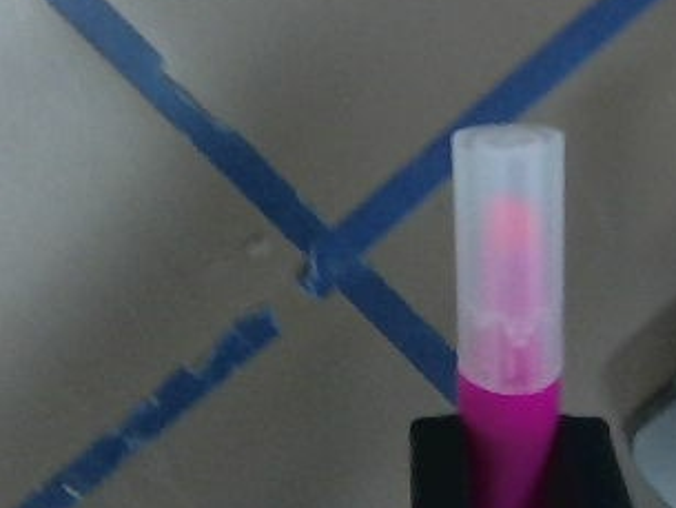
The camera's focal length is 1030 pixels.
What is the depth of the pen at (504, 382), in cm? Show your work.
Real size ≈ 1.4 cm
Edges: (459, 382), (559, 382)
Size in the image = 559 − 459 = 100 px
Distance from the camera = focal length × real size / size in the image = 1030 × 1.4 / 100 = 14.4 cm
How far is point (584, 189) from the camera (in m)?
0.250
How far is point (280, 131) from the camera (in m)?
0.247
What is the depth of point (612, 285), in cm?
25.4
